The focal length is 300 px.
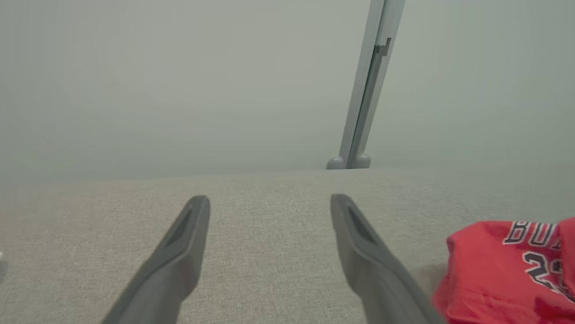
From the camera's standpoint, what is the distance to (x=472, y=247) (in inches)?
8.05

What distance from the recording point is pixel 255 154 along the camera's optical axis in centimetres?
68.6

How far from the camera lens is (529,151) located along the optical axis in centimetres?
90.8

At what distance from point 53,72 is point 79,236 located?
0.398 m

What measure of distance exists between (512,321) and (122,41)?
61.7cm

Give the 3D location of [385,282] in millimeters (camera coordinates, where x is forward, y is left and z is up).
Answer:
(71, -23, -29)

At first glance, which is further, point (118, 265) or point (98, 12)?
point (98, 12)

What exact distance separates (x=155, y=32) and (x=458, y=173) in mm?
537

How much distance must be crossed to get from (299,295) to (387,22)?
597mm

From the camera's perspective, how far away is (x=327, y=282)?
23.1cm

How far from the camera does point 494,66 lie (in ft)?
2.427

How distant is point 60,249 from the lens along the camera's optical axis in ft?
0.785

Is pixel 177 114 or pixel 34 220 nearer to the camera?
pixel 34 220

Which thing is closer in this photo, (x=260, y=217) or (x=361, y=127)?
(x=260, y=217)

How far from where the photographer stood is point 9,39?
1.532 ft

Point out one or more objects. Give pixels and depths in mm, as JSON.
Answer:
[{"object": "garment", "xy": [554, 292], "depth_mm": 182}]

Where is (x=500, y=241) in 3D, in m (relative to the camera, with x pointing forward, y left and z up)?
(0.215, -0.151, -0.056)

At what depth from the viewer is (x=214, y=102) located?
1.996ft
